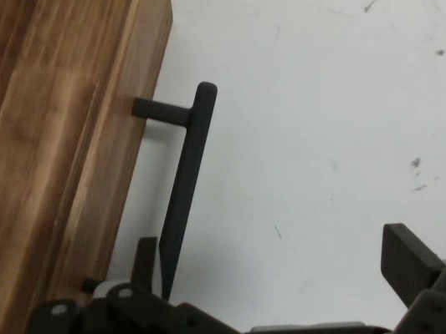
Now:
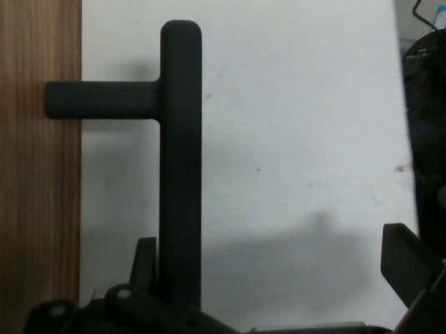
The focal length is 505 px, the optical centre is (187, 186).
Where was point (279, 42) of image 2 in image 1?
out of view
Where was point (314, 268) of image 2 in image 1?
out of view
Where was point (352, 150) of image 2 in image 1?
out of view
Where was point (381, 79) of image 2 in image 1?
out of view
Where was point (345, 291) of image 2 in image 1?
out of view
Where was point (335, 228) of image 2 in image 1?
out of view
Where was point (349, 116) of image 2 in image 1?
out of view
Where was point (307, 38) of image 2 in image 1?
out of view
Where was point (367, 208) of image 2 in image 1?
out of view
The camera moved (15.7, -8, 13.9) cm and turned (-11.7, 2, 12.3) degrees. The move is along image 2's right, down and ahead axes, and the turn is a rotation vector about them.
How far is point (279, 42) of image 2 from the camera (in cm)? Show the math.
Same point in image 1: out of view, so can't triangulate
Depth by eye: about 25.4 cm
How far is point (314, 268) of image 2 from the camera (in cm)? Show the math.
Same point in image 1: out of view, so can't triangulate
Depth by eye: about 25.1 cm
